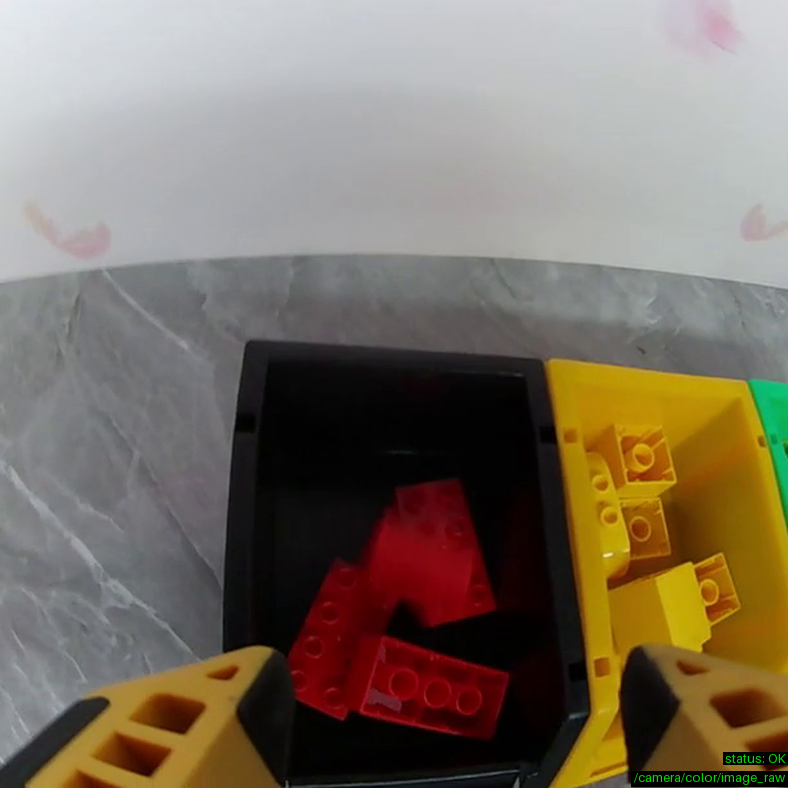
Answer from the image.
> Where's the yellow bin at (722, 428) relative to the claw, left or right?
right
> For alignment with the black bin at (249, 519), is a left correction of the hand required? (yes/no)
yes
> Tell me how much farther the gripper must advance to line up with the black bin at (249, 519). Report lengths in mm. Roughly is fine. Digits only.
71
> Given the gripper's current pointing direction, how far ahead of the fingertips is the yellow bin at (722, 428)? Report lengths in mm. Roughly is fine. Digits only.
169
